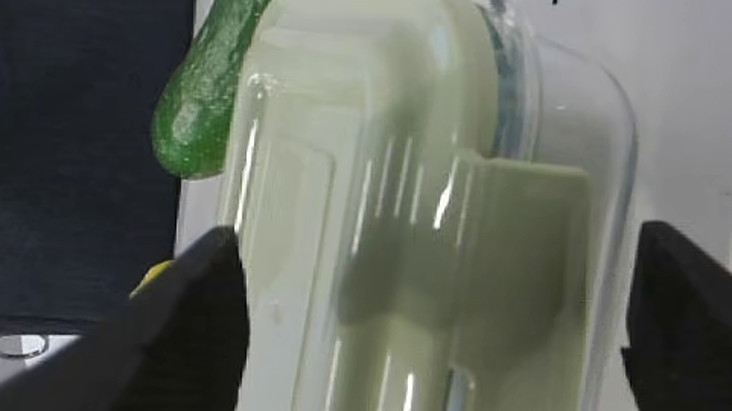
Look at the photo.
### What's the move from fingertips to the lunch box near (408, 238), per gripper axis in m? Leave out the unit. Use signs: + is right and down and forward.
-0.004, -0.005, +0.004

